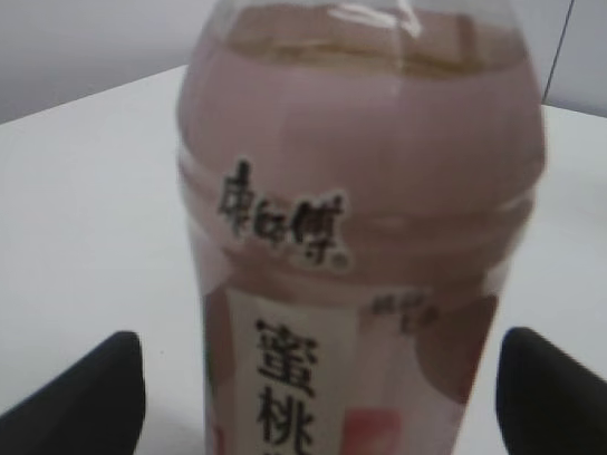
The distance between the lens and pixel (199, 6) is 0.710 meters.
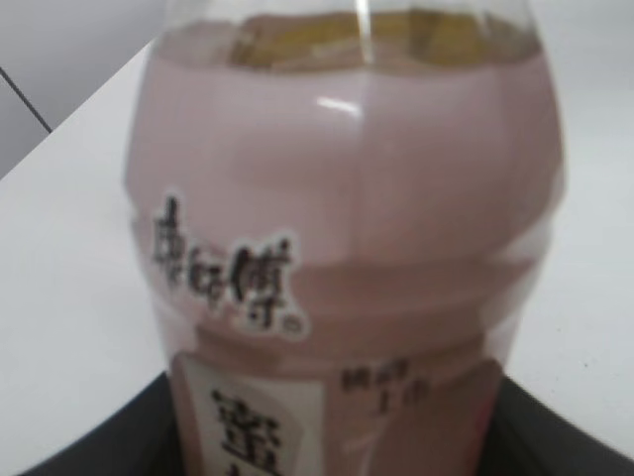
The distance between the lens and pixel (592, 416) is 0.178 meters.
